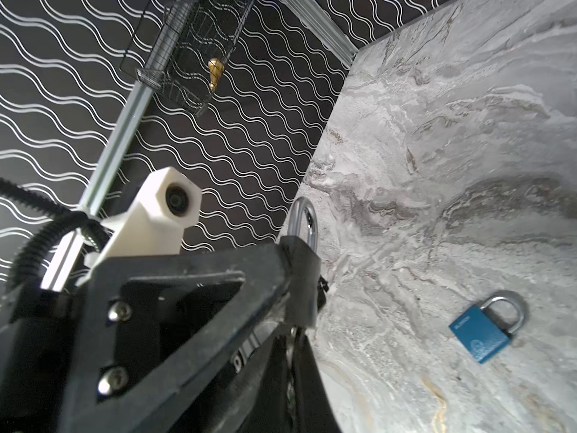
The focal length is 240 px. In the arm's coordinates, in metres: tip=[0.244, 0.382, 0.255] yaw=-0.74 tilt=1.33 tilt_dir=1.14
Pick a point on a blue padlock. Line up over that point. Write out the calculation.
Blue padlock: at (479, 334)
Spot straight below the gripper: (288, 348)
Gap right in the image ≈ 0.005 m
Gap up in the image ≈ 0.042 m
Image right, in the arm's axes = (cos(yaw), sin(yaw)) = (cos(-0.74), sin(-0.74)) = (0.738, -0.674)
Image up, in the arm's axes = (-sin(yaw), cos(yaw)) = (0.674, 0.738)
Move = gap right × image right + gap up × image up = 0.005 × (0.738, -0.674) + 0.042 × (0.674, 0.738) = (0.032, 0.028) m
New position = tip + move = (0.244, 0.382) + (0.032, 0.028) = (0.276, 0.410) m
Distance to move = √(0.032² + 0.028²) = 0.043 m
Lined up before the move (within 0.02 m)? 0.043 ≥ 0.02, so no
